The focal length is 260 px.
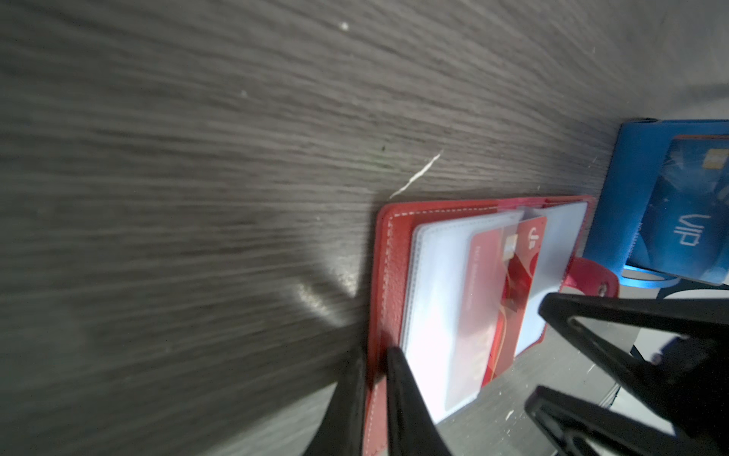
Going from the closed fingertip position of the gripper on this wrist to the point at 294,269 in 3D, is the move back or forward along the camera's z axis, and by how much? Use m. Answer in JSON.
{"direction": "back", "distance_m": 0.023}

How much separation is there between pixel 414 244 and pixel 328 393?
0.199 feet

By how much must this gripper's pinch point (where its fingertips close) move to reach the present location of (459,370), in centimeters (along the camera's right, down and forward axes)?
(4.2, 1.4, 2.4)

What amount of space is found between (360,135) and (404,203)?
0.03 m

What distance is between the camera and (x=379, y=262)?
0.271ft

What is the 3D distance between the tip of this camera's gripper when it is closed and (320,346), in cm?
2.1

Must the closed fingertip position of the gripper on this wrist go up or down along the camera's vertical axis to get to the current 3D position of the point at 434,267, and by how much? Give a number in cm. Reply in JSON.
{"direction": "up", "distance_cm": 3.5}

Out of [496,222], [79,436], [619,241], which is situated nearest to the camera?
[79,436]

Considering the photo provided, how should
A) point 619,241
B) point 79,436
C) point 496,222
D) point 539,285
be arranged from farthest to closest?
point 619,241 > point 539,285 > point 496,222 > point 79,436

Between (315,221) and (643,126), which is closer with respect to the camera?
(315,221)

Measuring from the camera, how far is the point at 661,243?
0.573ft

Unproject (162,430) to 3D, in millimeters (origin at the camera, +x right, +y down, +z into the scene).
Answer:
(-53, 51, 65)

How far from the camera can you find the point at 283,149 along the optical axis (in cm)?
6.0

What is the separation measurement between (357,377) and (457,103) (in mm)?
86

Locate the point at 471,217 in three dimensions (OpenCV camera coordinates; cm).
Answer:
(3.9, -0.1, 9.7)

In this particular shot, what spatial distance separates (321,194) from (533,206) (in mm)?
105

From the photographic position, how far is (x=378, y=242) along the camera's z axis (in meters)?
0.08

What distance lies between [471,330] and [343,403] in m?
0.07

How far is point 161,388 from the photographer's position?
0.06m

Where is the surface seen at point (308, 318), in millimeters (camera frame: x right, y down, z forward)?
(-19, 28, 79)

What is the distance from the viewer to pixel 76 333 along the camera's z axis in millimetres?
51

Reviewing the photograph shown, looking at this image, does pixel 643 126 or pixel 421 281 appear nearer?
pixel 421 281

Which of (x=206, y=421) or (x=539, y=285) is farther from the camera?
(x=539, y=285)

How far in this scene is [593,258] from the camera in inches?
7.48

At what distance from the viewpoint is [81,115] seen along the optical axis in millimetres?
43

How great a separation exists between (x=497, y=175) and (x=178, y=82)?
0.350 feet

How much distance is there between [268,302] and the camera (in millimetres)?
70
